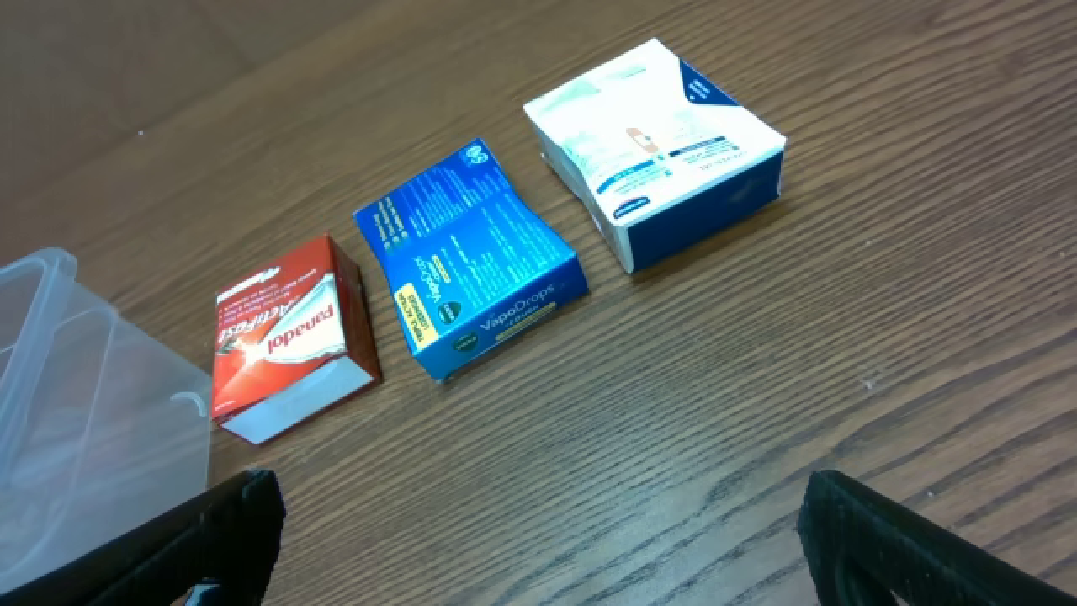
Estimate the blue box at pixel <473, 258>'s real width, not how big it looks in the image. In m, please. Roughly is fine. It's about 0.07 meters across.
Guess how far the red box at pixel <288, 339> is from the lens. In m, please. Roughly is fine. Estimated at 0.25 meters.
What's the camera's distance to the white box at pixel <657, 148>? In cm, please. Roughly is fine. Estimated at 24 centimeters.
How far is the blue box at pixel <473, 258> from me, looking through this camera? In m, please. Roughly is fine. The depth is 0.25 meters.
